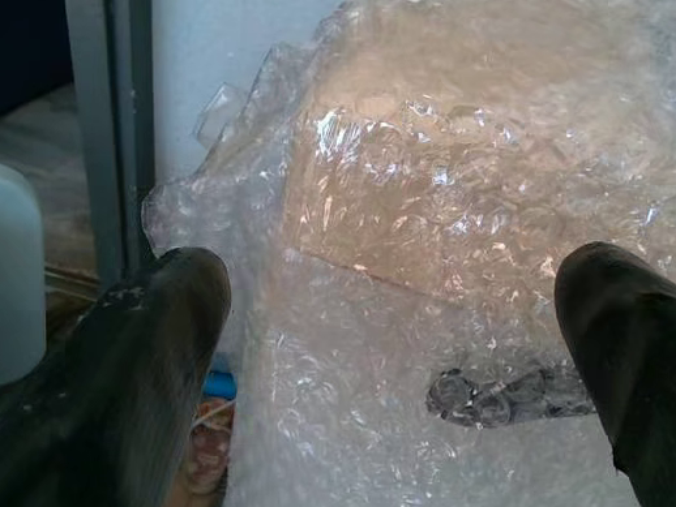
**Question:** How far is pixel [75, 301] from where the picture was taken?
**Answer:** 41.7in from the camera.

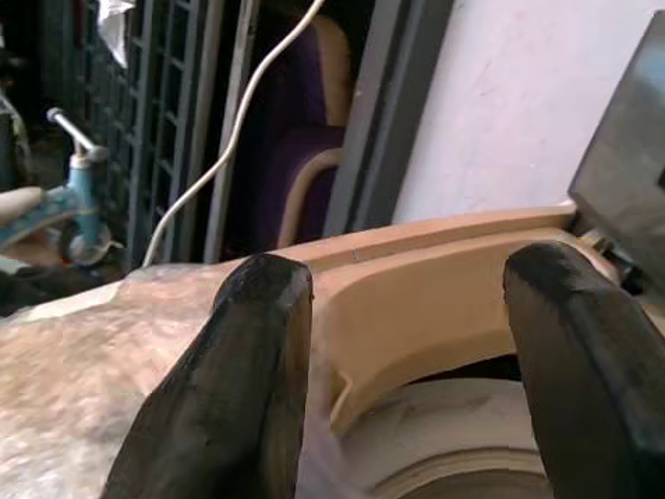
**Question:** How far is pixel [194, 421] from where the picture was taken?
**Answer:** 2.5in from the camera.

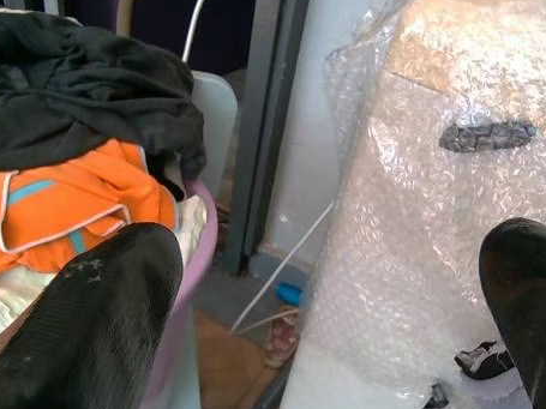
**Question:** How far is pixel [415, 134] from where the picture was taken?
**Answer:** 12.6in from the camera.

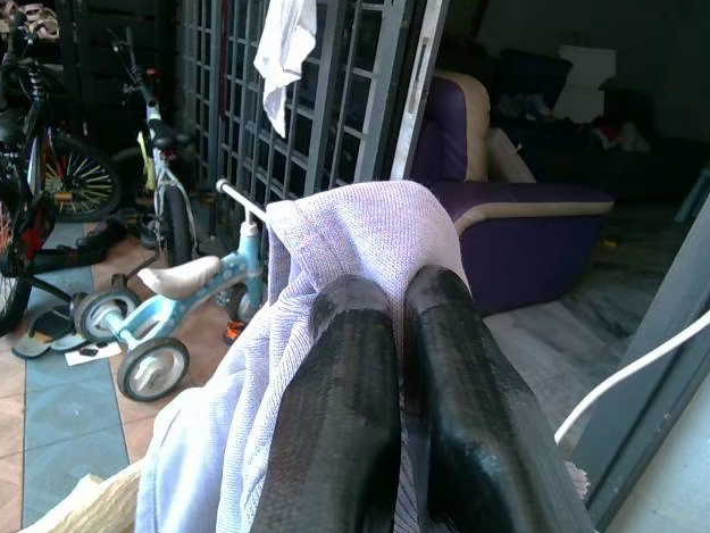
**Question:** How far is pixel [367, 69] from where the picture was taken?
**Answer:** 42.6in from the camera.

